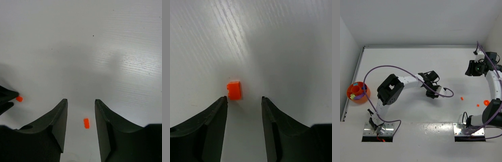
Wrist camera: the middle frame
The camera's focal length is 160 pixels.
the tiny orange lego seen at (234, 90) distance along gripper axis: 0.7 cm.
